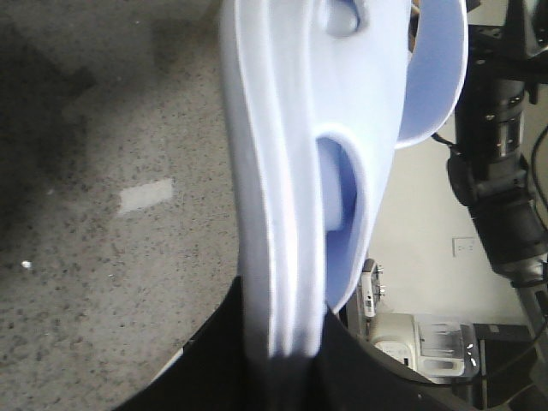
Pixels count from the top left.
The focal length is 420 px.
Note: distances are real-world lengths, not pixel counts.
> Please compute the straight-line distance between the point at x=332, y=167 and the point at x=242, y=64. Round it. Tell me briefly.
They're about 2 inches apart.
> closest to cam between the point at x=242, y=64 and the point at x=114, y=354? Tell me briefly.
Going with the point at x=242, y=64.
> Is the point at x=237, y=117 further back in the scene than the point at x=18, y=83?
no
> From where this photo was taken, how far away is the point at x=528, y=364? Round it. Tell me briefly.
I'd estimate 17 inches.
